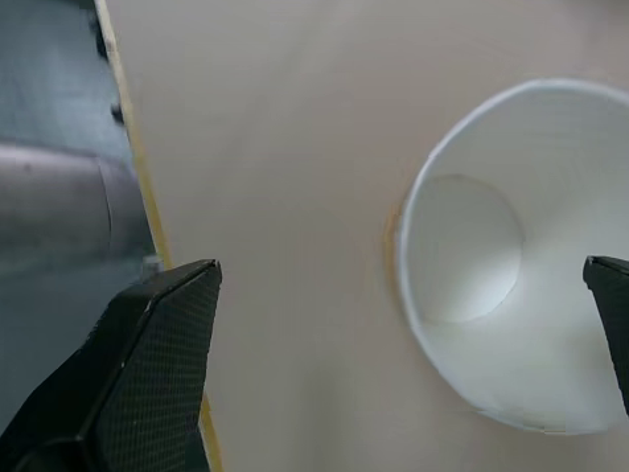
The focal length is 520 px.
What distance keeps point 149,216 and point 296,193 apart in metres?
0.051

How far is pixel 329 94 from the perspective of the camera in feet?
0.613

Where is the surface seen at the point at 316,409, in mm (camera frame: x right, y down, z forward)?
(1, 61, 184)

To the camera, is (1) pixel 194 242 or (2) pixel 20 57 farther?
(2) pixel 20 57

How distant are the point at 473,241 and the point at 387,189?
3.7 cm

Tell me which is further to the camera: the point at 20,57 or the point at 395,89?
the point at 20,57

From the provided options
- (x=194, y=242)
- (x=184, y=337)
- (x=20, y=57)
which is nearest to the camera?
(x=184, y=337)

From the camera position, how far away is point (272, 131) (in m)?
0.186

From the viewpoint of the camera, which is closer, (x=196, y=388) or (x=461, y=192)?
(x=196, y=388)

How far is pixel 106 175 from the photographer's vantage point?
34.8 centimetres

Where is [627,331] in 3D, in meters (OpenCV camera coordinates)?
(0.054, 0.016, 0.086)

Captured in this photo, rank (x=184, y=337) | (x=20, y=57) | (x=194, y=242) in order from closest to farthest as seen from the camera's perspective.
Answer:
(x=184, y=337), (x=194, y=242), (x=20, y=57)

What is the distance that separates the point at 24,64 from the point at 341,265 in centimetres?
86.0

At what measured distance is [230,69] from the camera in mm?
185

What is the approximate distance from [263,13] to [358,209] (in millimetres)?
78

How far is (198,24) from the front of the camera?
18.4 centimetres

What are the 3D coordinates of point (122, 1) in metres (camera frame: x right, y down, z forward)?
(-0.067, -0.082, 0.182)

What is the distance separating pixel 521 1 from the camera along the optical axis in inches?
7.55

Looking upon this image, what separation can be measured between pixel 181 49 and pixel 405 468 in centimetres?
16.8

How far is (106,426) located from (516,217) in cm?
16.4

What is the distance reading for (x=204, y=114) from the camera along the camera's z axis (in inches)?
7.25

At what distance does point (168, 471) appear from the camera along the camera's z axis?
0.076 meters

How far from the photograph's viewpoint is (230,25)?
0.185 m
